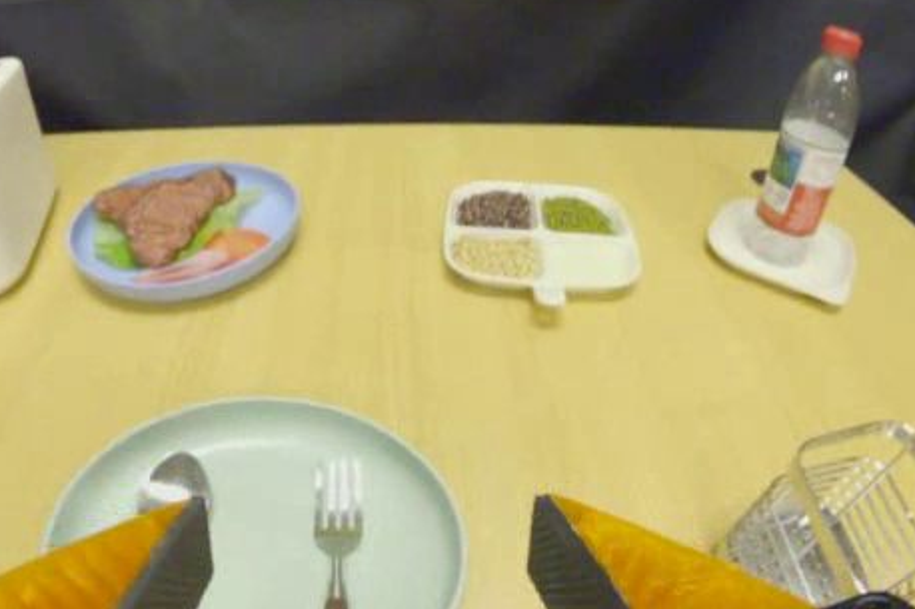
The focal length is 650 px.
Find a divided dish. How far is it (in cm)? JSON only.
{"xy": [540, 244], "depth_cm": 50.2}
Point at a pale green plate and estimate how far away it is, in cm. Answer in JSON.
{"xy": [274, 454], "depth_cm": 32.9}
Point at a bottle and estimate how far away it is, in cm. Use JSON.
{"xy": [810, 148], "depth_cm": 43.5}
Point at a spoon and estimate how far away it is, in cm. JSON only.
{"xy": [176, 478], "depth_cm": 30.6}
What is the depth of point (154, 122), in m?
0.88
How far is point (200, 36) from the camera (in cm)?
82.4
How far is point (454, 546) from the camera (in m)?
0.27
